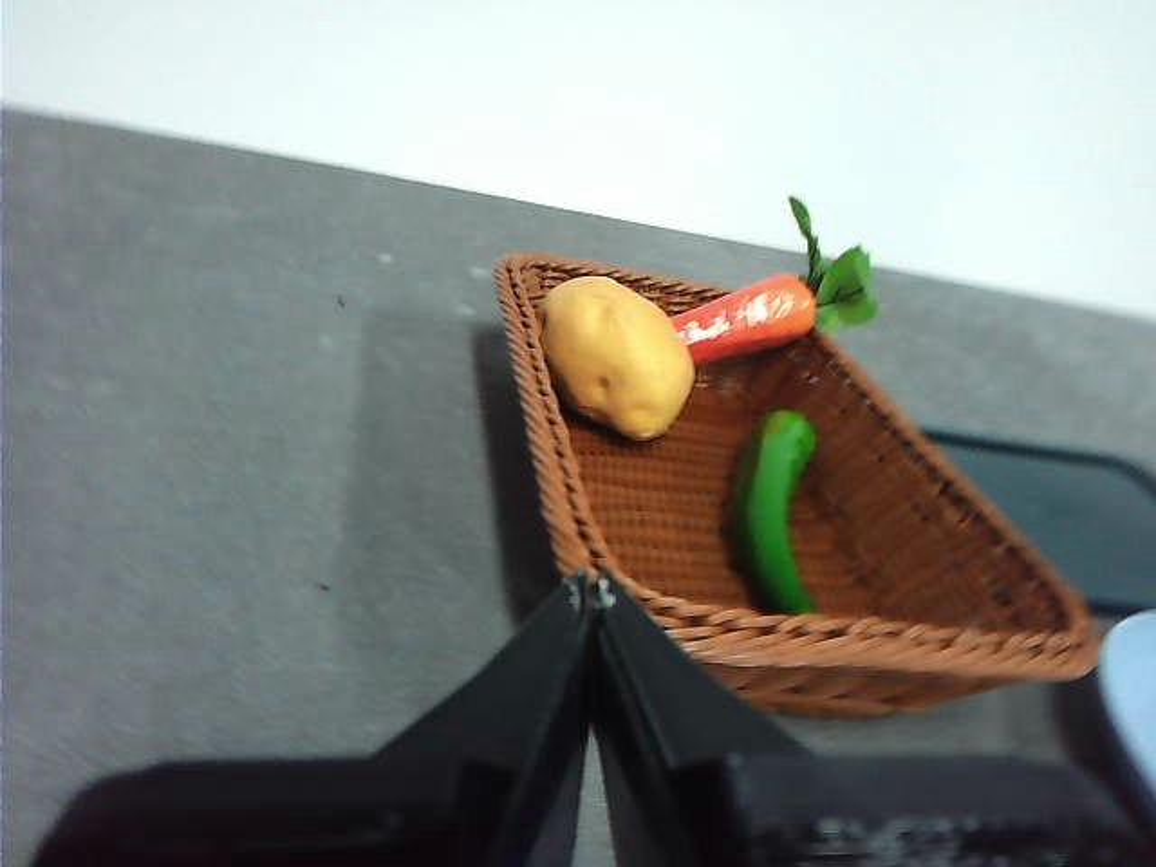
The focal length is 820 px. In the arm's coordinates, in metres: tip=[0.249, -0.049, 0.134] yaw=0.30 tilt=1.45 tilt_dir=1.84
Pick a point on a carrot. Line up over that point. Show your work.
Carrot: pixel (745, 316)
Going straight down, the gripper lands: below the picture
Error right in the picture ~ 0.099 m
Error up in the picture ~ 0.324 m
Picture right, in the arm's axes = (cos(yaw), sin(yaw)) = (cos(0.30), sin(0.30)) = (0.955, 0.296)
Picture up, in the arm's axes = (-sin(yaw), cos(yaw)) = (-0.296, 0.955)
Move = error right * picture right + error up * picture up = 0.099 * (0.955, 0.296) + 0.324 * (-0.296, 0.955) = (-0.001, 0.339) m
Target = tip + move = (0.249, -0.049) + (-0.001, 0.339) = (0.248, 0.290) m
Length of the move = sqrt((-0.001)**2 + 0.339**2) = 0.339 m
Lined up before moving (within 0.02 m)? 0.339 >= 0.02, so no
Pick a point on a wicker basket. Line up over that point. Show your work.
Wicker basket: pixel (596, 544)
Going straight down, the gripper lands: below the picture
Error right in the picture ~ 0.017 m
Error up in the picture ~ 0.096 m
Picture right, in the arm's axes = (cos(yaw), sin(yaw)) = (cos(0.30), sin(0.30)) = (0.955, 0.296)
Picture up, in the arm's axes = (-sin(yaw), cos(yaw)) = (-0.296, 0.955)
Move = error right * picture right + error up * picture up = 0.017 * (0.955, 0.296) + 0.096 * (-0.296, 0.955) = (-0.012, 0.097) m
Target = tip + move = (0.249, -0.049) + (-0.012, 0.097) = (0.237, 0.048) m
Length of the move = sqrt((-0.012)**2 + 0.097**2) = 0.098 m
Lined up before moving (within 0.02 m)? 0.098 >= 0.02, so no
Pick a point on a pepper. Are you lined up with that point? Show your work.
Pepper: pixel (772, 512)
Going straight down, the gripper lands: below the picture
Error right in the picture ~ 0.102 m
Error up in the picture ~ 0.184 m
Picture right, in the arm's axes = (cos(yaw), sin(yaw)) = (cos(0.30), sin(0.30)) = (0.955, 0.296)
Picture up, in the arm's axes = (-sin(yaw), cos(yaw)) = (-0.296, 0.955)
Move = error right * picture right + error up * picture up = 0.102 * (0.955, 0.296) + 0.184 * (-0.296, 0.955) = (0.043, 0.206) m
Target = tip + move = (0.249, -0.049) + (0.043, 0.206) = (0.292, 0.157) m
Length of the move = sqrt(0.043**2 + 0.206**2) = 0.210 m
Lined up (within 0.02 m)? 0.210 >= 0.02, so no
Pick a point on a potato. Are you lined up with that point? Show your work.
Potato: pixel (615, 354)
Going straight down, the gripper lands: below the picture
Error right in the picture ~ 0.026 m
Error up in the picture ~ 0.247 m
Picture right, in the arm's axes = (cos(yaw), sin(yaw)) = (cos(0.30), sin(0.30)) = (0.955, 0.296)
Picture up, in the arm's axes = (-sin(yaw), cos(yaw)) = (-0.296, 0.955)
Move = error right * picture right + error up * picture up = 0.026 * (0.955, 0.296) + 0.247 * (-0.296, 0.955) = (-0.048, 0.244) m
Target = tip + move = (0.249, -0.049) + (-0.048, 0.244) = (0.201, 0.195) m
Length of the move = sqrt((-0.048)**2 + 0.244**2) = 0.249 m
Lined up (within 0.02 m)? 0.249 >= 0.02, so no
